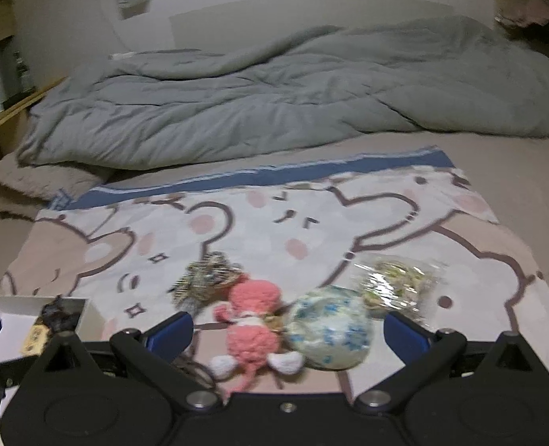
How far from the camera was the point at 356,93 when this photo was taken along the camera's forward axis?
0.668m

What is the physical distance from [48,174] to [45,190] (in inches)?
1.83

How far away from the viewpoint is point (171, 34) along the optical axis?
97.4 cm

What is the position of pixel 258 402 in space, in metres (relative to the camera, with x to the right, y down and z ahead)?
(-0.004, 0.037, 0.053)

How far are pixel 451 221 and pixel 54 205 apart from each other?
2.842ft

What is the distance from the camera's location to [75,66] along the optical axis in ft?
3.255

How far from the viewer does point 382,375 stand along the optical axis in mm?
257

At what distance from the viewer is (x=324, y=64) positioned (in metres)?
0.796

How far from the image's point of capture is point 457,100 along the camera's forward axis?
63.6cm

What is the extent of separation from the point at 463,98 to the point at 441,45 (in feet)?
1.008

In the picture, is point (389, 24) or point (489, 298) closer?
point (489, 298)

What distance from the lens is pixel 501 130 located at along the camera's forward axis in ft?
2.040

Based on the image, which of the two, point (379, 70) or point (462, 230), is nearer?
point (462, 230)

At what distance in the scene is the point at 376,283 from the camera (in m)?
0.320

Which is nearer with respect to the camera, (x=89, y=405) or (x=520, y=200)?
(x=89, y=405)

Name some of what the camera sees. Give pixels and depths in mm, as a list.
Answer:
- pink toy (255,323): 294 mm

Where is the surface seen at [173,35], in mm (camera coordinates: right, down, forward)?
(-418, -766, 977)

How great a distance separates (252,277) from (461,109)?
0.688m
